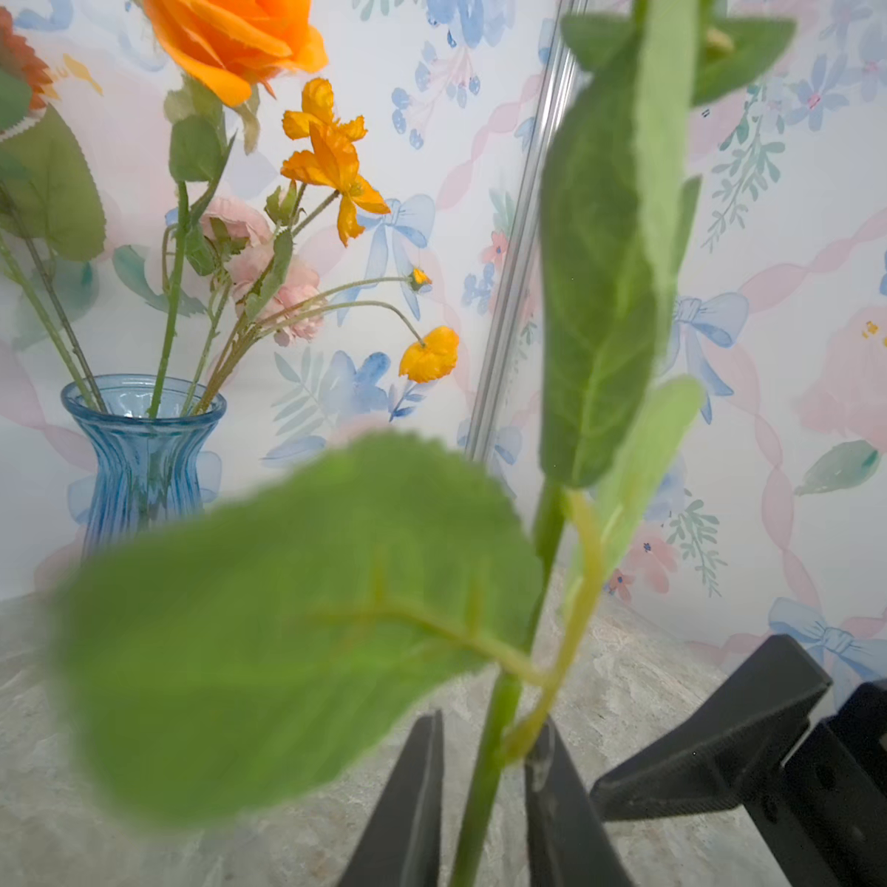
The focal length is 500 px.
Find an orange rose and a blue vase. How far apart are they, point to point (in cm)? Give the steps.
Orange rose: at (236, 41), depth: about 18.5 cm
Blue vase: at (146, 451), depth: about 34.8 cm
Difference across the image: about 20.2 cm
Depth difference = 34.8 - 18.5 = 16.3 cm
Distance = sqrt(difference across the image^2 + depth difference^2) = sqrt(20.2^2 + 16.3^2) = 26.0 cm
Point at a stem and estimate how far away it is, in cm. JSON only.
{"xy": [491, 762], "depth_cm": 7.9}
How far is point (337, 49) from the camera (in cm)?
51.9
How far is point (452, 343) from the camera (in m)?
0.51
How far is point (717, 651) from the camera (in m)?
0.68
